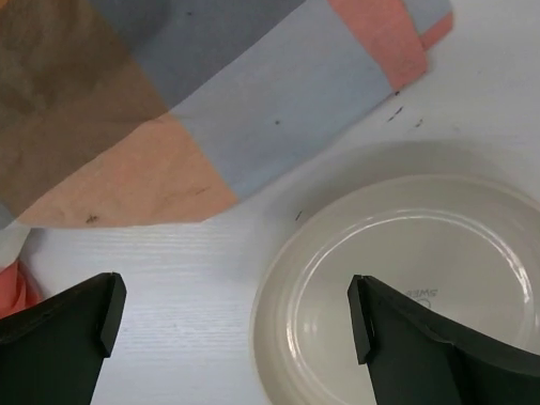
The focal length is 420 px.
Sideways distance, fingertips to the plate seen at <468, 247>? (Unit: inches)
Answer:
Right: 5.4 in
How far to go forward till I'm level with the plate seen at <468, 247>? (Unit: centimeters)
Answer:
Approx. 7.5 cm
